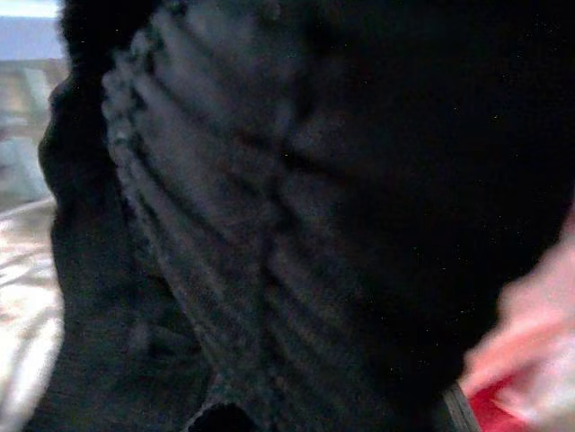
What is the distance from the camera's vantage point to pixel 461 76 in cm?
5.3

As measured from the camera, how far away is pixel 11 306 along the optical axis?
821 mm

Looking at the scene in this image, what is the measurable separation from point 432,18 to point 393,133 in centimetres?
1.7

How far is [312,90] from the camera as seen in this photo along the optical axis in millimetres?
58

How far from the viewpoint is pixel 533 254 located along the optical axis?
70 mm

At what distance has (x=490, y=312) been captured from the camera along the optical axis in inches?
2.85

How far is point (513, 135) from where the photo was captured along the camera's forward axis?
0.06 m

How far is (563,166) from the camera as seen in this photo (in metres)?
0.06

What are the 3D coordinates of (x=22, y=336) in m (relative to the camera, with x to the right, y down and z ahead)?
(-0.574, 0.266, 0.779)

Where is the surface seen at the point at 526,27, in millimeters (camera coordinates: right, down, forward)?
(32, -25, 48)

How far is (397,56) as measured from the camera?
5.6 centimetres

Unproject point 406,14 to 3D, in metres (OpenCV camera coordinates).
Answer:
(0.017, -0.029, 0.053)

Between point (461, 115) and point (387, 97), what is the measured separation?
11mm

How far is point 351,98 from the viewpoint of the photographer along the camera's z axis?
0.189ft

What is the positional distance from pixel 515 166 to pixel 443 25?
27 mm

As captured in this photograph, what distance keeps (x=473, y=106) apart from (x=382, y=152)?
15mm
